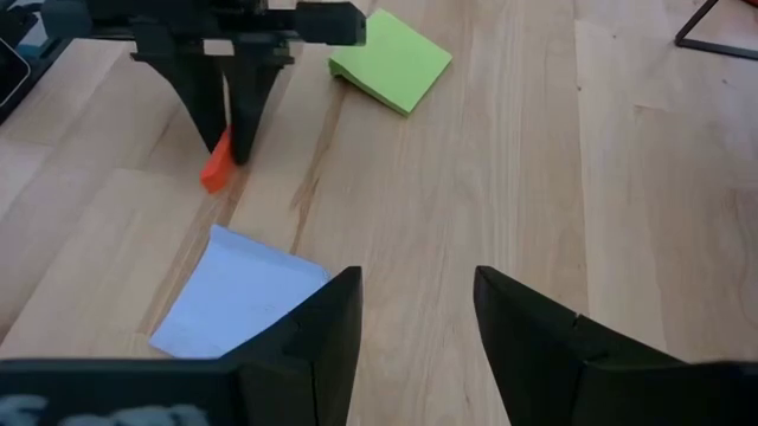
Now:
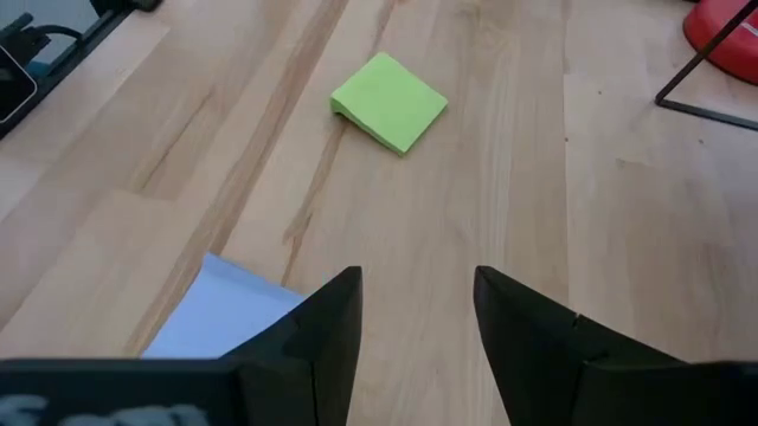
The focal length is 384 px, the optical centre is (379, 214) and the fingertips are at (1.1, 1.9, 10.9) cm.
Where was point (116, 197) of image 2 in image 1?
[121, 175]
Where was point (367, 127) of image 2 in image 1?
[369, 88]
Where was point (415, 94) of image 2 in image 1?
[417, 50]
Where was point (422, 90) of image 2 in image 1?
[424, 46]
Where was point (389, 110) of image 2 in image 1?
[390, 69]
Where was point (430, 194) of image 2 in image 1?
[438, 153]
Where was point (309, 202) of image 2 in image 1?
[315, 168]
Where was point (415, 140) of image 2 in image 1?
[419, 98]
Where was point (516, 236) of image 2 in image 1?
[529, 193]
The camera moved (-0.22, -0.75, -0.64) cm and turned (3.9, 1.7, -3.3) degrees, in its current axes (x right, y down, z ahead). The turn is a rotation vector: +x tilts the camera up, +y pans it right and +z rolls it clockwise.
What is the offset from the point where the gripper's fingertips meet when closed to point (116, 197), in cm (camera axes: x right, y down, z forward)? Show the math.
Same point in image 1: (121, 175)
Lens distortion: small
Without the rotation = (121, 175) rotated by (-3.9, -1.7, 3.3) degrees = (108, 185)
Shift in y = 185 - 197 = -12 px
Pixels from centre = 185 - 214 = -29 px
Depth = (focal length × move down - pixels from centre × move ahead) / shift = (384 × (-0.75) - (-29) × (-0.64)) / (-12) = (-288 - 18.56) / (-12) = -306.56 / (-12) = 25.5 cm
Right of the camera ≈ -17.6 cm
Down from the camera ≈ -1.2 cm
Offset = (right, down, depth) - fingertips = (-17.6, -1.2, 25.5) - (1.1, 1.9, 10.9) = (-18.7, -3.1, 14.6) cm
Is that point where the fingertips would close? no
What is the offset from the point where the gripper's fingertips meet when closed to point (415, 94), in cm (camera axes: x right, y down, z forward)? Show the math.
Same point in image 1: (417, 50)
Lens distortion: small
Without the rotation = (417, 50) rotated by (-3.9, -1.7, 3.3) degrees = (413, 83)
Shift in y = 83 - 94 = -11 px
Pixels from centre = 83 - 214 = -131 px
Depth = (focal length × move down - pixels from centre × move ahead) / shift = (384 × (-0.75) - (-131) × (-0.64)) / (-11) = (-288 - 83.84) / (-11) = -371.84 / (-11) = 33.8 cm
Right of the camera = (x - centre x) × depth / focal length = (415 - 379) × 33.8 / 384 = 3.2 cm
Down from the camera = (y - centre y) × depth / focal length = (94 - 214) × 33.8 / 384 = -10.6 cm
Offset = (right, down, depth) - fingertips = (3.2, -10.6, 33.8) - (1.1, 1.9, 10.9) = (2.1, -12.5, 22.9) cm
Is that point where the fingertips would close? no
